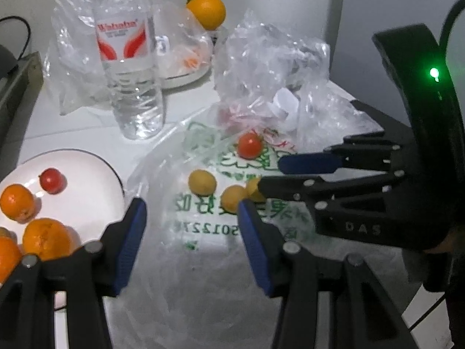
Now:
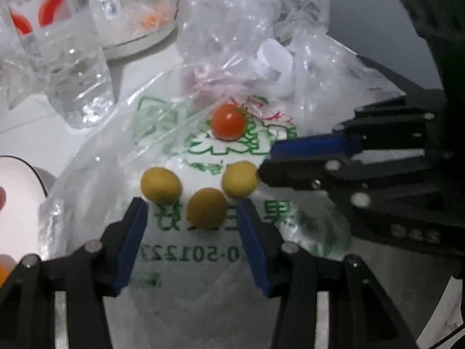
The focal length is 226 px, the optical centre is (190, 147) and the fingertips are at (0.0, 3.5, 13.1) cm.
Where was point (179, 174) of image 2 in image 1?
[215, 176]
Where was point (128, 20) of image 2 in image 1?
[175, 58]
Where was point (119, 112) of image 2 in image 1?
[175, 130]
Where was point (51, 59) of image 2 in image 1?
[126, 83]
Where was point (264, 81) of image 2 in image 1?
[276, 118]
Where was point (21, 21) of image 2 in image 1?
[108, 50]
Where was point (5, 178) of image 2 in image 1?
[70, 167]
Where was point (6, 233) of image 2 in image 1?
[66, 211]
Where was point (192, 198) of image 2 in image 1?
[223, 193]
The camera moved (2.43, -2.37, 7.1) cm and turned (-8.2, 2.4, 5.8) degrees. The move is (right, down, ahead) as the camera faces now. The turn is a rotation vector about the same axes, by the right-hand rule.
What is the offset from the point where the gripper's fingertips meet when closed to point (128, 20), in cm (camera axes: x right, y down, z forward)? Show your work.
In image 1: (175, 58)
Lens distortion: too large to triangulate
Estimated depth ≈ 24.4 cm
Right of the camera ≈ -7.8 cm
Down from the camera ≈ -16.1 cm
From the fingertips = (right, down, depth) − fingertips = (-7.8, -16.1, 24.4) − (0.0, 3.5, 13.1) = (-7.8, -19.6, 11.3) cm
Would closing now pinch that exact spot? no
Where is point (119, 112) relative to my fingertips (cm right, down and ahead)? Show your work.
In image 1: (175, 130)
Lens distortion: too large to triangulate
Estimated depth ≈ 15.5 cm
Right of the camera ≈ -5.1 cm
Down from the camera ≈ -2.6 cm
From the fingertips = (right, down, depth) − fingertips = (-5.1, -2.6, 15.5) − (0.0, 3.5, 13.1) = (-5.1, -6.1, 2.4) cm
Would closing now pinch that exact spot? no
